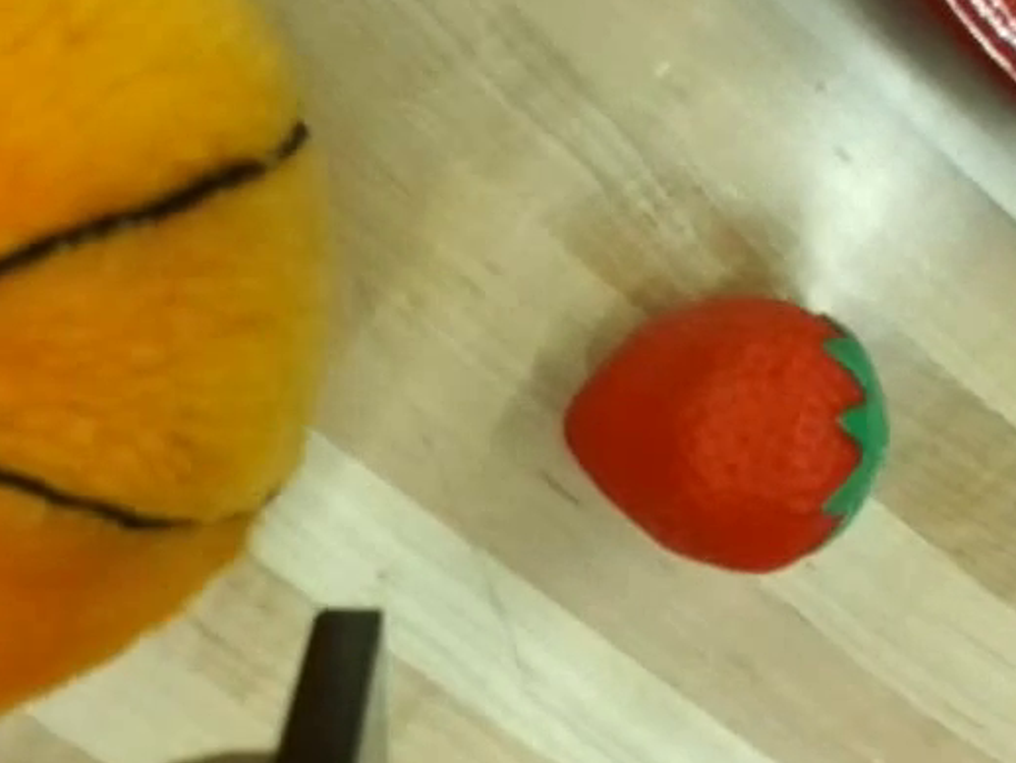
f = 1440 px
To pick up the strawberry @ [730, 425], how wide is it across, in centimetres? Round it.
about 5 cm
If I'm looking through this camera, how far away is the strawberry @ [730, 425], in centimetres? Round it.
about 22 cm
